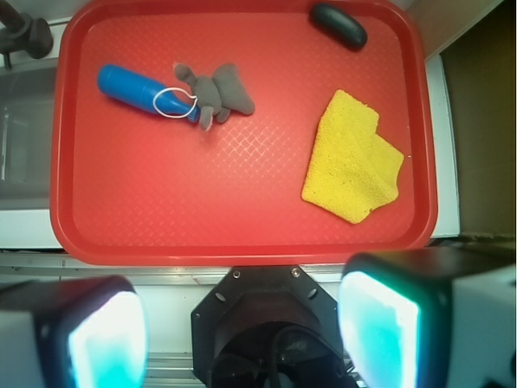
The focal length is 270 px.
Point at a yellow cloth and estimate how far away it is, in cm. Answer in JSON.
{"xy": [351, 158], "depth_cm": 27.0}
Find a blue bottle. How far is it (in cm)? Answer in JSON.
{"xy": [138, 90], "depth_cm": 25.7}
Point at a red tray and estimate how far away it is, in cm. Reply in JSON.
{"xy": [243, 234], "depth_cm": 28.0}
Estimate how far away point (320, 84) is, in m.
0.29
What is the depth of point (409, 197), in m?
0.29
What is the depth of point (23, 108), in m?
0.30
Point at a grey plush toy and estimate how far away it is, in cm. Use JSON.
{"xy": [219, 92], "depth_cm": 25.9}
